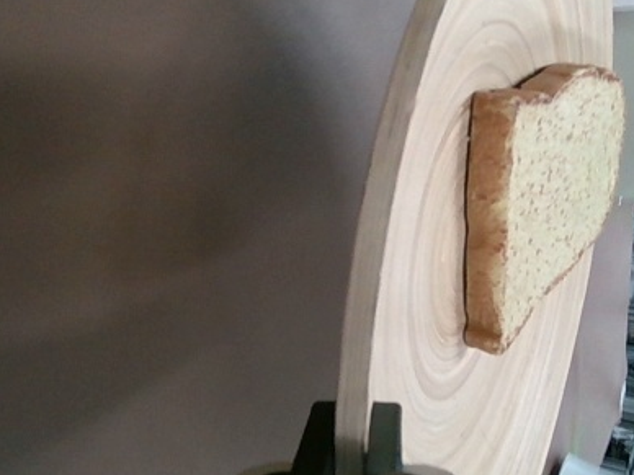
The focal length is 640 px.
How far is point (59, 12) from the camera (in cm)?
20.5
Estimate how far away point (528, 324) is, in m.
0.328
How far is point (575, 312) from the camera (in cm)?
37.5
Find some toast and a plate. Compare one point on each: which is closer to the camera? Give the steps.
Toast: pixel (546, 193), depth ≈ 28.0 cm
Plate: pixel (505, 7), depth ≈ 23.2 cm
Comparison: 23.2 < 28.0
Closer: plate
